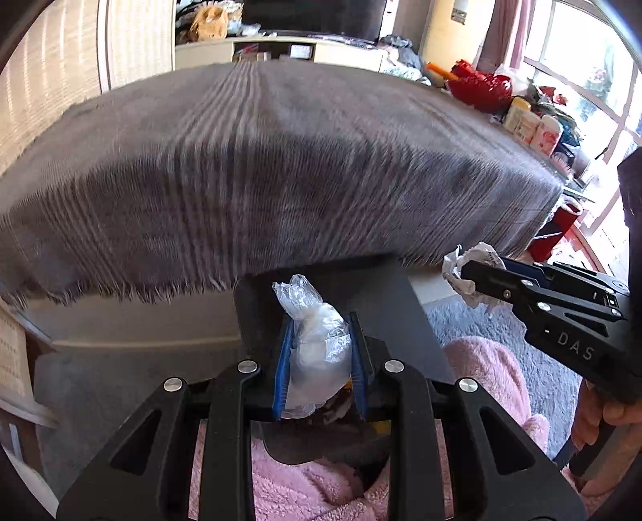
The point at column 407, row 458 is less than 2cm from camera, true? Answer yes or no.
No
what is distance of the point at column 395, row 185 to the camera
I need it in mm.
The depth is 180mm.
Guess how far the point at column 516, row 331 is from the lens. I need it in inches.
That's 20.1in.
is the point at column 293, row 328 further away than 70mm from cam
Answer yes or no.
Yes
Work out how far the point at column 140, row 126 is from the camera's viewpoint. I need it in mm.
That's 142mm.
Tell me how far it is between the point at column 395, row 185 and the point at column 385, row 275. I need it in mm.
121mm or so.
